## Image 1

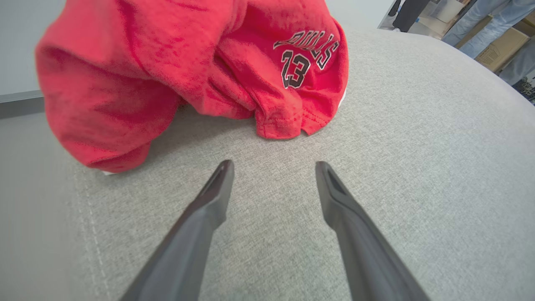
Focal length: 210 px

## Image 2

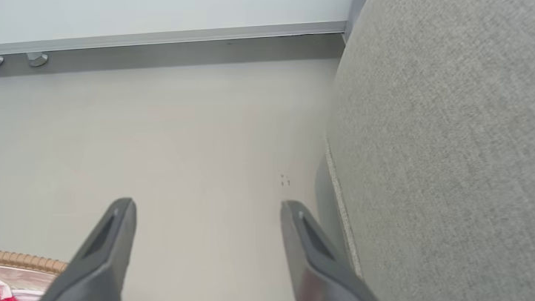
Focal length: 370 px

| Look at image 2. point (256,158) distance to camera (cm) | 52 |
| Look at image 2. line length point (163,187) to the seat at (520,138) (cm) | 40 |
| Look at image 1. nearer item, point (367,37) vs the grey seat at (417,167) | grey seat at (417,167) |
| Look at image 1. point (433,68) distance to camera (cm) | 36 |
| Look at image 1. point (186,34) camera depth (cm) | 9 |
